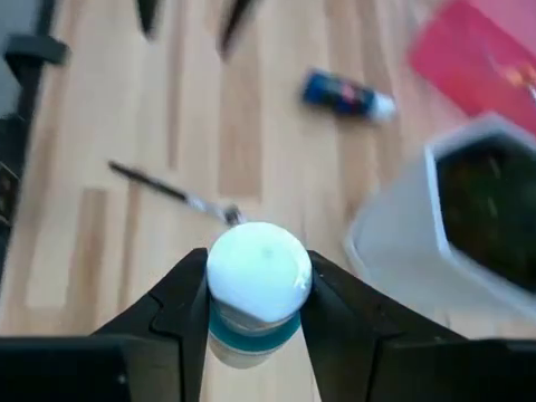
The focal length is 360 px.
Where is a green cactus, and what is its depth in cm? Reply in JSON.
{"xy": [506, 188], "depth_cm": 22.7}
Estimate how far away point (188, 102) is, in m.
0.396
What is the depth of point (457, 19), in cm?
46.4
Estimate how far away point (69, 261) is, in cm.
32.4
